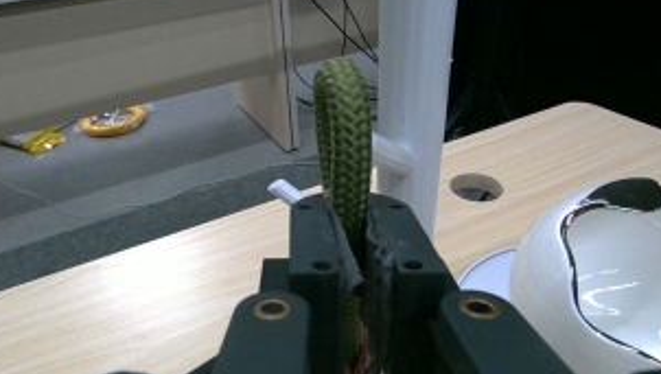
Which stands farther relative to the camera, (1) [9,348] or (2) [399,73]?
(1) [9,348]

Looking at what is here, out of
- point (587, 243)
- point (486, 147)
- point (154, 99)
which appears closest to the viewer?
point (587, 243)

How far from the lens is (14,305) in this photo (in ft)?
1.17

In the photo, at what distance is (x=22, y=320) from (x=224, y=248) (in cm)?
16.1

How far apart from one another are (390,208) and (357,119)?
24mm

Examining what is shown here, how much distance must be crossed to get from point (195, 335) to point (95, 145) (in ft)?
6.08

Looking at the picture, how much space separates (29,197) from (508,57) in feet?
5.40

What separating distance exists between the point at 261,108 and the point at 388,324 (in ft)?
6.37

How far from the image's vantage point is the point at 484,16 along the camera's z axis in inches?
52.40

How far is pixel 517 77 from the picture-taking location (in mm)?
1433

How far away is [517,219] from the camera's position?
429 mm

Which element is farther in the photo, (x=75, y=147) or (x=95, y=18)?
(x=75, y=147)

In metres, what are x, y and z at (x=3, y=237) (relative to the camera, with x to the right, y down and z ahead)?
(-1.039, 0.160, 1.448)

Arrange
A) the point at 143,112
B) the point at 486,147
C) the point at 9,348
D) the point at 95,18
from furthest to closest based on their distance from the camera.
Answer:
1. the point at 143,112
2. the point at 95,18
3. the point at 486,147
4. the point at 9,348

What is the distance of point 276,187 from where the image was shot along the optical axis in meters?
0.19

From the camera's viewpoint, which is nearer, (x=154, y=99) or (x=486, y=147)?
(x=486, y=147)

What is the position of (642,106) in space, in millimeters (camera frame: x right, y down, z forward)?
(712, -185, 1118)

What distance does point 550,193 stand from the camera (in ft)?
1.52

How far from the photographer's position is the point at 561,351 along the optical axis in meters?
0.23

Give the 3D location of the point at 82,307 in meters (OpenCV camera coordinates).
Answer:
(-0.192, 0.093, 0.354)

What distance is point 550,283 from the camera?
0.763 ft

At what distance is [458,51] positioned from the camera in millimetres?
1420

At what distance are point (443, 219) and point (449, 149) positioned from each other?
13.0cm
